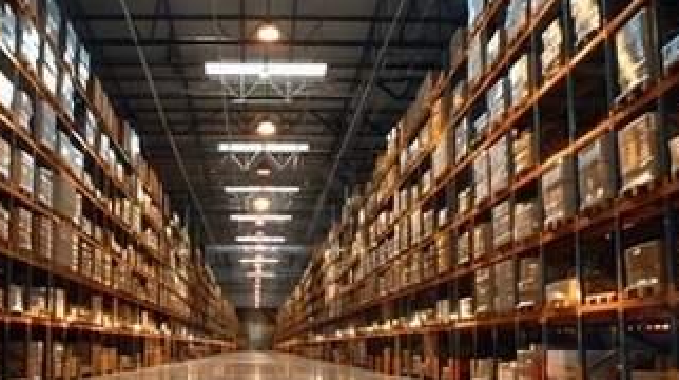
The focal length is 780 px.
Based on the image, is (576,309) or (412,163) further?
(412,163)

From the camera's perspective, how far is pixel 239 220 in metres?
40.0

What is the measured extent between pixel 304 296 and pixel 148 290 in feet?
71.2

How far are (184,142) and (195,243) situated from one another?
15226 mm

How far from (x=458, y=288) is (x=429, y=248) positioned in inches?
59.5

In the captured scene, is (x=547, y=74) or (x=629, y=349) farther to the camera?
(x=547, y=74)

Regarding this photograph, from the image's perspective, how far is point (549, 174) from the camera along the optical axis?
10.5 meters

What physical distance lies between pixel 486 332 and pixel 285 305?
49.9m

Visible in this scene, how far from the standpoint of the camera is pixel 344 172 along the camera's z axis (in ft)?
100

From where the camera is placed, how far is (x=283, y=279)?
6372 centimetres

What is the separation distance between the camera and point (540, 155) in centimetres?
1093

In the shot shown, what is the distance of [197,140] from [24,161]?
13.4 metres

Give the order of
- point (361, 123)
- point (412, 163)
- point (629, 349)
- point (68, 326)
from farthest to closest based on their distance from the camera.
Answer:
1. point (361, 123)
2. point (412, 163)
3. point (68, 326)
4. point (629, 349)

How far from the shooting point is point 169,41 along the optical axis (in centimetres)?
1708

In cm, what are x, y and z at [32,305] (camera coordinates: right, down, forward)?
(-519, 193, 1259)

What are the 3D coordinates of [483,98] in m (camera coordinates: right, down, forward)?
(2.44, -1.55, 13.75)

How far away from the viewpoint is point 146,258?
82.0ft

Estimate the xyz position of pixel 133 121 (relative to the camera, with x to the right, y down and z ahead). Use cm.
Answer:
(-655, -218, 2442)

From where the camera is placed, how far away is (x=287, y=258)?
52.9 metres

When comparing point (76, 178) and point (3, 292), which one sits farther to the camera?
point (76, 178)

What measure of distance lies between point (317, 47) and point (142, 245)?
916 centimetres

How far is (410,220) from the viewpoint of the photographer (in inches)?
728

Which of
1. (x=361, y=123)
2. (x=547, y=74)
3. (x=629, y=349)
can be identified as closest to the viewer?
(x=629, y=349)
